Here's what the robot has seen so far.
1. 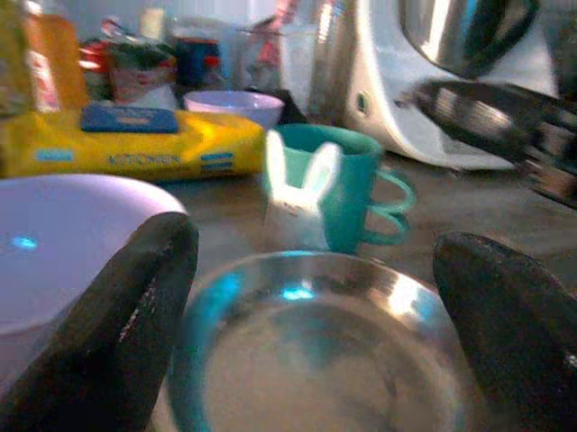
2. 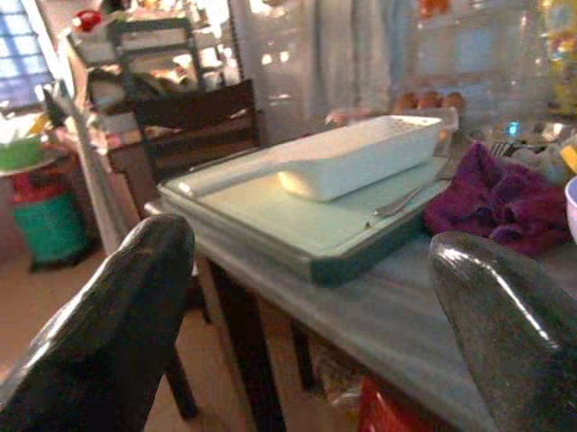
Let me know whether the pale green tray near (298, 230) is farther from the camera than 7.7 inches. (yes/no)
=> yes
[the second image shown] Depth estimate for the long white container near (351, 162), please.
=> 14.8 inches
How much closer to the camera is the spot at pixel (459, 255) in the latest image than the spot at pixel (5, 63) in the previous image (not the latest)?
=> 16.5 inches
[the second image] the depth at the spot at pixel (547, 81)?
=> 24.2 inches
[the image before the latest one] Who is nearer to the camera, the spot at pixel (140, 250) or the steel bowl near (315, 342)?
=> the spot at pixel (140, 250)
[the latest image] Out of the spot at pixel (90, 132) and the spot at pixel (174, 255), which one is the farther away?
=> the spot at pixel (90, 132)
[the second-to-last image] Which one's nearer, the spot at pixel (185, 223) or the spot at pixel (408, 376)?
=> the spot at pixel (185, 223)
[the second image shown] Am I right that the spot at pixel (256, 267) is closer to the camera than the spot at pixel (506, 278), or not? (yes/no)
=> no
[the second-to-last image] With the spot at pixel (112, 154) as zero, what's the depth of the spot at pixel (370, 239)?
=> -2.0 inches
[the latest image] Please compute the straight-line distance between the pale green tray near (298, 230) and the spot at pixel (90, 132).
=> 46.8 inches
